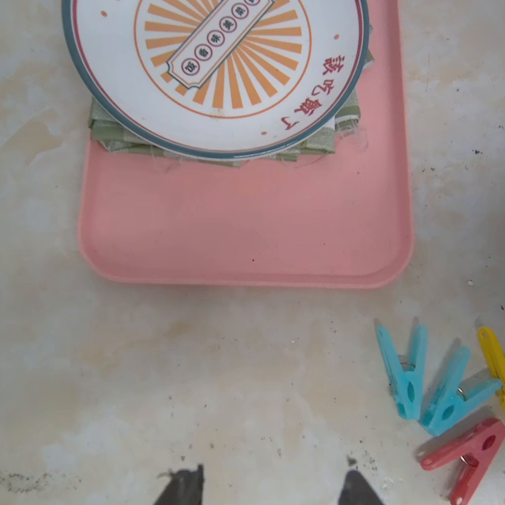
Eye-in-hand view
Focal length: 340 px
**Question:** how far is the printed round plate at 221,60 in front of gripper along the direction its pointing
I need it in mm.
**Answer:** I'd say 212 millimeters.

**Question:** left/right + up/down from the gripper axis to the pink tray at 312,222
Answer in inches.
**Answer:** Move 1.5 inches right and 0.8 inches up.

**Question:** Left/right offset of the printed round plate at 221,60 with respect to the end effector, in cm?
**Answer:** It's 2.4 centimeters left.

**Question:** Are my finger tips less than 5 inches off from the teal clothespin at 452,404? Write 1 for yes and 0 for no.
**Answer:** 0

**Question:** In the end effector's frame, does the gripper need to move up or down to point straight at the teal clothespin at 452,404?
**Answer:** Shift down.

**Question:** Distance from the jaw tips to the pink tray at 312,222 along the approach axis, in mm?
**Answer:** Approx. 162 millimeters.

